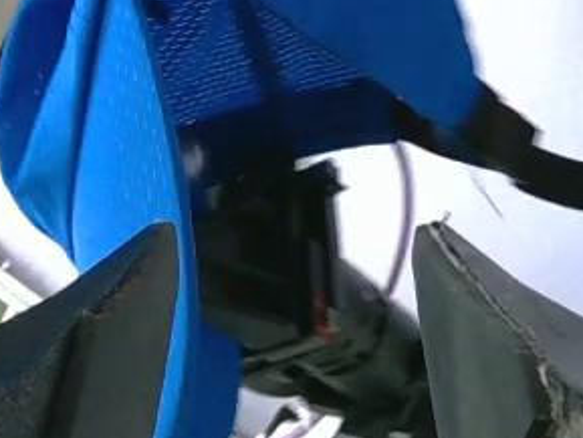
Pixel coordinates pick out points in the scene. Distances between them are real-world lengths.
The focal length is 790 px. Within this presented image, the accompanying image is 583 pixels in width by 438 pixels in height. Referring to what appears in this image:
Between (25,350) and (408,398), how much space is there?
0.36m

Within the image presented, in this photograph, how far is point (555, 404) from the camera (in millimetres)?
71

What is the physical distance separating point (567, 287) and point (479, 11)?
11.68 inches

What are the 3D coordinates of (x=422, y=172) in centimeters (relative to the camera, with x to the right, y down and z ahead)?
(13.9, -5.0, 83.5)

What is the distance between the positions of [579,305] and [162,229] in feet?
2.48

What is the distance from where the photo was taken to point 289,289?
0.34m

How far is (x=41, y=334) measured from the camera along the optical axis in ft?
0.30

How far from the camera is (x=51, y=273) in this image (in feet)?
3.29

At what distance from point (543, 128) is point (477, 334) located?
0.73 metres

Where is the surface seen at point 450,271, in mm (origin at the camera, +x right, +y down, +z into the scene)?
(24, 8, 118)

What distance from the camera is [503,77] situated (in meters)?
0.79

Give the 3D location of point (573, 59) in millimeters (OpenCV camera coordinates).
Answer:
(278, -157, 761)

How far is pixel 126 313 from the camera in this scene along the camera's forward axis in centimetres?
10.9

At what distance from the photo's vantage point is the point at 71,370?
0.283 feet

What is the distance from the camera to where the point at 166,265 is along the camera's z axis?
0.14 m

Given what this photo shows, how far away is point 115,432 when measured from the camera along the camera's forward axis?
0.10 m
